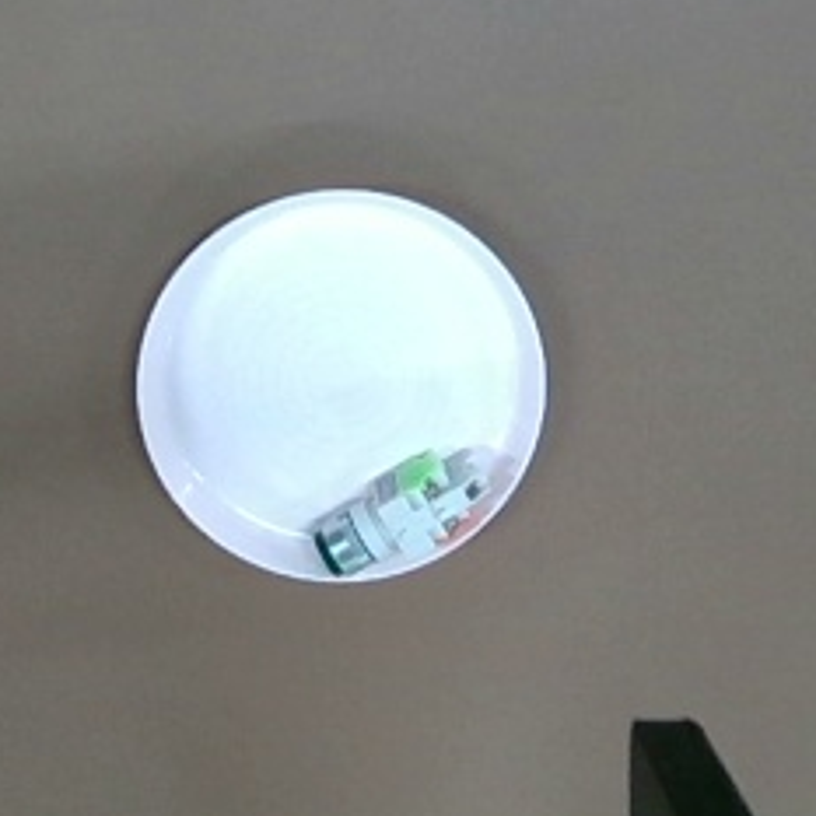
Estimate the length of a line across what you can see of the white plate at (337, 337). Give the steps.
Actual span ≈ 18.5 cm
Edge pixels: (138, 386), (544, 386)
Span in the image = 544 − 138 = 406 px
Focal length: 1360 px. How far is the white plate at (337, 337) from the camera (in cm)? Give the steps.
Distance from the camera = focal length × actual span ÷ span in the image = 1360 × 18.5 ÷ 406 = 62.0 cm
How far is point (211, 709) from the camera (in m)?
0.663
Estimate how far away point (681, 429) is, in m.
0.637
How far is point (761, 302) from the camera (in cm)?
62.5
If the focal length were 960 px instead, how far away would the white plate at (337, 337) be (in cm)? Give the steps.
Distance from the camera = focal length × actual span ÷ span in the image = 960 × 18.5 ÷ 406 = 43.7 cm
